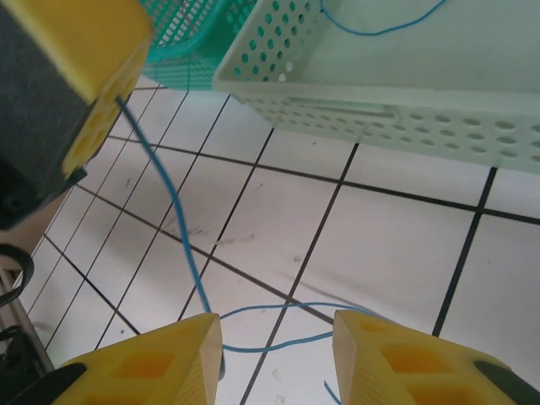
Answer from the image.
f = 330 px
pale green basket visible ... Yes.
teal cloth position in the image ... Not in this picture.
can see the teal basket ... Yes.
